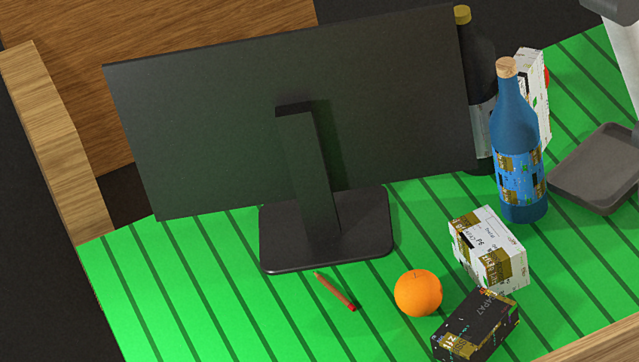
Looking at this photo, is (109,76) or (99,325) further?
(99,325)

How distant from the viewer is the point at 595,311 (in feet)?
7.513

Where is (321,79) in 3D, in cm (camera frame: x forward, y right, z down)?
(230.5, 0.3, -15.2)

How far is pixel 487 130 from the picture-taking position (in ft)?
8.152

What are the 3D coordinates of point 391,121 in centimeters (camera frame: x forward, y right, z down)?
(236.6, 11.1, -9.2)

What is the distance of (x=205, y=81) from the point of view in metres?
2.297

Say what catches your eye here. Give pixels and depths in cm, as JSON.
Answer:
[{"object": "pen", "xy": [335, 292], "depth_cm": 240.5}, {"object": "bottle", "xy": [517, 150], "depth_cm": 234.4}]

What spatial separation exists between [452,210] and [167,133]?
1.600 ft

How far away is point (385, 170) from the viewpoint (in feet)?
7.985

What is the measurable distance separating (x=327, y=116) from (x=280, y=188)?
163 millimetres

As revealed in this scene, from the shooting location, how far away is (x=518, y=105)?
231.2 centimetres

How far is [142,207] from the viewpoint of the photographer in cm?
399.8

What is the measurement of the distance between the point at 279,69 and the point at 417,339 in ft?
1.495

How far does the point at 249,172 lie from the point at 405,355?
1.266 ft

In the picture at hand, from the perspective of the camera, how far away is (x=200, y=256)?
8.310ft

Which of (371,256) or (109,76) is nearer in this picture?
(109,76)

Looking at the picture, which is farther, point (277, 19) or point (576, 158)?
point (277, 19)

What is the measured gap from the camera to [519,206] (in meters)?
2.424
